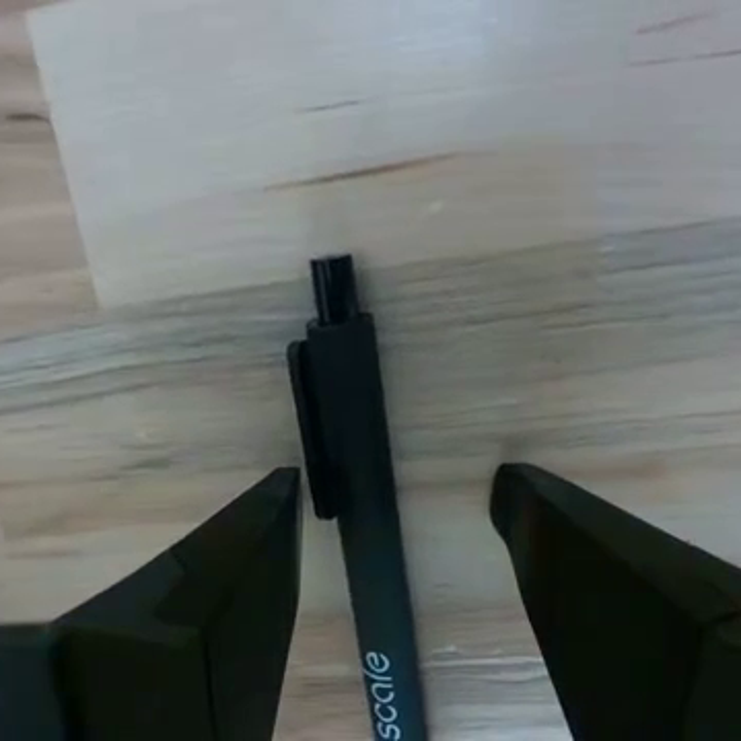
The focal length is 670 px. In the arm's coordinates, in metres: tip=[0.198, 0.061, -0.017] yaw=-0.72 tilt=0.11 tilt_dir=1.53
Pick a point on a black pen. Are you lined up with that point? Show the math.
Black pen: at (336, 359)
Going straight down, the gripper lands at: (401, 494)
Gap right in the picture ~ -0.011 m
Gap up in the picture ~ 0.023 m
Picture right, in the arm's axes = (cos(yaw), sin(yaw)) = (cos(-0.72), sin(-0.72)) = (0.752, -0.659)
Picture up, in the arm's axes = (-sin(yaw), cos(yaw)) = (0.659, 0.752)
Move = gap right * picture right + gap up * picture up = -0.011 * (0.752, -0.659) + 0.023 * (0.659, 0.752) = (0.007, 0.025) m
Target = tip + move = (0.198, 0.061) + (0.007, 0.025) = (0.205, 0.086) m
Length of the move = sqrt(0.007**2 + 0.025**2) = 0.026 m
Lined up (within 0.02 m)? 0.026 >= 0.02, so no
